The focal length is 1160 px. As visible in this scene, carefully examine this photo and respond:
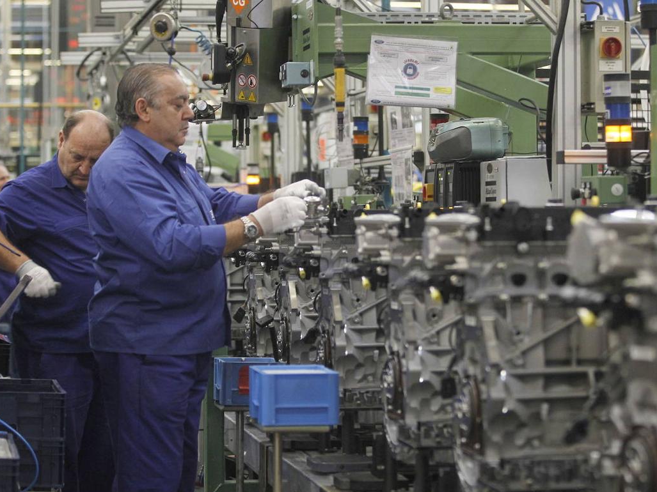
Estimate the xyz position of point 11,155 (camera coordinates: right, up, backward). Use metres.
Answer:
(-4.07, 1.16, -14.90)

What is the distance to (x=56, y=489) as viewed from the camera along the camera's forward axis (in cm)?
412

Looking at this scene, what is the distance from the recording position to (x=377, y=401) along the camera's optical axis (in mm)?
4326

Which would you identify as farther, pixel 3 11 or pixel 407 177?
pixel 3 11

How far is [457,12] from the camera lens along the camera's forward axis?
19.4ft

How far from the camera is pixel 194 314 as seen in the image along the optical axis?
408 cm

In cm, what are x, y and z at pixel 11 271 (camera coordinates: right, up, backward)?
(-134, -11, -491)

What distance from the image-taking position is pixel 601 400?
2603 mm

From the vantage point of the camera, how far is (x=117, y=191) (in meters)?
3.97

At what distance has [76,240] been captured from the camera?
17.0 ft

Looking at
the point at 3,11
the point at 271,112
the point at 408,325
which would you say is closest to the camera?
the point at 408,325

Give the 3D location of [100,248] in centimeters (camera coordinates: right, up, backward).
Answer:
(-81, -1, -413)

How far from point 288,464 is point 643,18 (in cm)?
227

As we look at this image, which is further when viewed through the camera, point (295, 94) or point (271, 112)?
point (271, 112)

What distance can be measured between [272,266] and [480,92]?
131cm

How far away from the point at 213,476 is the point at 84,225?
146 cm

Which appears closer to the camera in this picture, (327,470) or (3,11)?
(327,470)

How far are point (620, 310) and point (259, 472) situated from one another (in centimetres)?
324

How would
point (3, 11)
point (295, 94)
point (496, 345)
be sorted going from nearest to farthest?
point (496, 345) → point (295, 94) → point (3, 11)

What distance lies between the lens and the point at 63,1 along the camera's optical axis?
15320 millimetres

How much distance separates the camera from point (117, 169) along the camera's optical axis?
4008mm

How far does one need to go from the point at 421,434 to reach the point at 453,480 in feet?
0.71

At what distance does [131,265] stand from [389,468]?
3.72 feet
